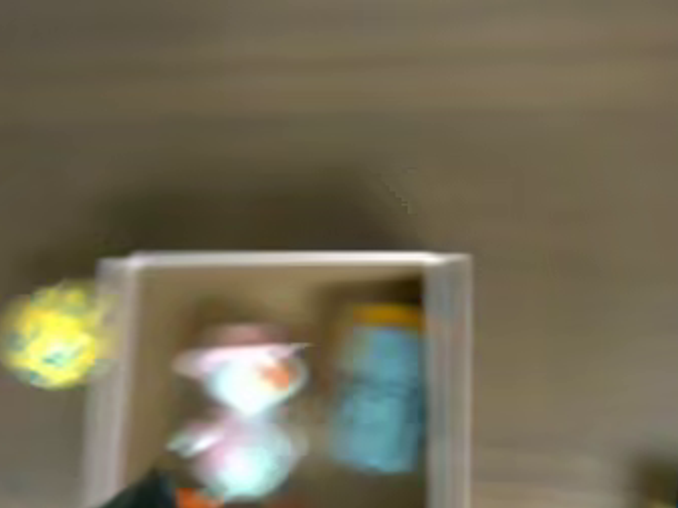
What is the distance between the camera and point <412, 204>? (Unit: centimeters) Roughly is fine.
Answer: Close to 45 centimeters.
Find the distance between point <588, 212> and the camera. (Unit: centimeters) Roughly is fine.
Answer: The depth is 43 centimeters.
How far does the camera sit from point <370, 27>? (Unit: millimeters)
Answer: Its depth is about 488 millimeters.
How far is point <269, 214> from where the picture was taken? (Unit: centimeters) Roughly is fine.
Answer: I'd say 47 centimeters.
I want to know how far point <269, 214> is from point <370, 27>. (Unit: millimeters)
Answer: Approximately 158 millimeters.
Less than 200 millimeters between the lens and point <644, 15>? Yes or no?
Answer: No.
